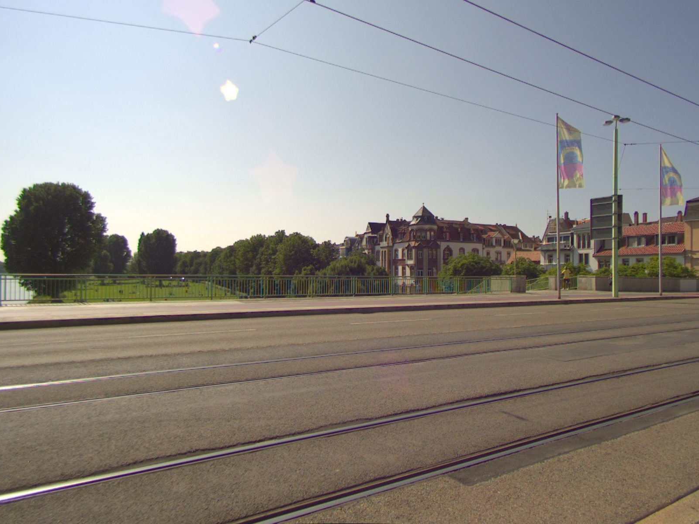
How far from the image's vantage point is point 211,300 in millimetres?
17025

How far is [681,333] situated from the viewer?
9712mm

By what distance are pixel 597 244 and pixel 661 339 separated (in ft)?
216

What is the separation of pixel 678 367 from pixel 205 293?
16716 mm

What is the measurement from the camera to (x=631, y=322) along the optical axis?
12.0 metres

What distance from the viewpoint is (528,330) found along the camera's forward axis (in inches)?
395

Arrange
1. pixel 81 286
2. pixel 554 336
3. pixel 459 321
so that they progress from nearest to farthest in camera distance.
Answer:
pixel 554 336
pixel 459 321
pixel 81 286

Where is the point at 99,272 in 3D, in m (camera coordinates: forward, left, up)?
(16.82, 9.78, -0.40)

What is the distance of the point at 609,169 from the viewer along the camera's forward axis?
26775 mm

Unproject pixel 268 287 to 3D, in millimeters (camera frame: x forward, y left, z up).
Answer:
(20375, 3869, -1184)

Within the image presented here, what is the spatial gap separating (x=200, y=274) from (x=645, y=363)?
16294 millimetres

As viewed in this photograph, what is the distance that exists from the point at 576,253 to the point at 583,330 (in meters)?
66.4

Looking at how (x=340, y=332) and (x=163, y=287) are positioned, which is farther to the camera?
(x=163, y=287)

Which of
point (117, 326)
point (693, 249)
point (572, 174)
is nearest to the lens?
point (117, 326)

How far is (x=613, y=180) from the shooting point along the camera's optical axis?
1052 inches

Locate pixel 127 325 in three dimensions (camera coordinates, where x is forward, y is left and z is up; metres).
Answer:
(11.25, 5.83, -1.60)

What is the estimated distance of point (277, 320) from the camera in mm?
12349

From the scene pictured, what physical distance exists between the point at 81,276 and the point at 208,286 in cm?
478

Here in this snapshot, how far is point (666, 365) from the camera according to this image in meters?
6.46

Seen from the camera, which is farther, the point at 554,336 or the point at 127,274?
the point at 127,274

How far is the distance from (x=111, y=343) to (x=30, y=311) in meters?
6.12

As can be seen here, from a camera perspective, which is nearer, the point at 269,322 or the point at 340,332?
the point at 340,332

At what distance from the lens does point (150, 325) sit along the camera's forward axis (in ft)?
36.2
